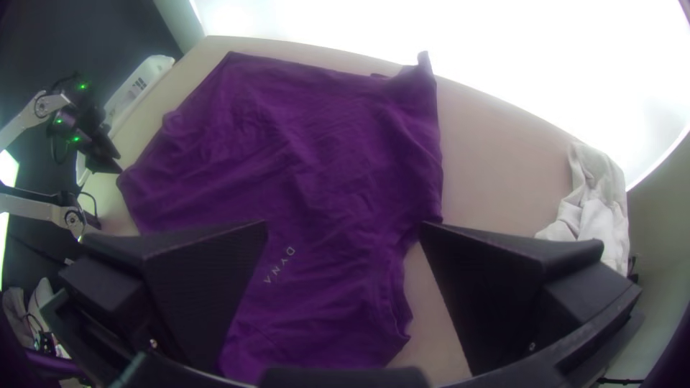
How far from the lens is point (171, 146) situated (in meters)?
0.412

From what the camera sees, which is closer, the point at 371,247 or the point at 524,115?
the point at 371,247

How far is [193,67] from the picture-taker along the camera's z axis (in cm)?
58.3

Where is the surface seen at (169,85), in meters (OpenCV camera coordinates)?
(-0.518, -0.231, 0.562)

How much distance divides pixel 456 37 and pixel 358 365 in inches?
24.97

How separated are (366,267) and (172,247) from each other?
0.244 metres

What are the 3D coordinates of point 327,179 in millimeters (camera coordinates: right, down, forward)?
(-24, 20, 326)

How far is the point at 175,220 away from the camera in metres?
0.328

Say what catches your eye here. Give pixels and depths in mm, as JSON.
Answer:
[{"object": "shirt", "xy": [301, 165], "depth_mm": 345}]

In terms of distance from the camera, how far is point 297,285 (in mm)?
269

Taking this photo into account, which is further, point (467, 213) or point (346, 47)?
point (346, 47)

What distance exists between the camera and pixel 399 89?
37.5 cm

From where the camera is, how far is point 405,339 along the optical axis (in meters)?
0.213

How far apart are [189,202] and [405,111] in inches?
14.63

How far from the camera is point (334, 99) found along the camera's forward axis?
40.2cm

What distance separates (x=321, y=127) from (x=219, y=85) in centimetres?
29.7

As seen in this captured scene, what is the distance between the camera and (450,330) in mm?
223

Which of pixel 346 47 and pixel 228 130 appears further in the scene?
pixel 346 47
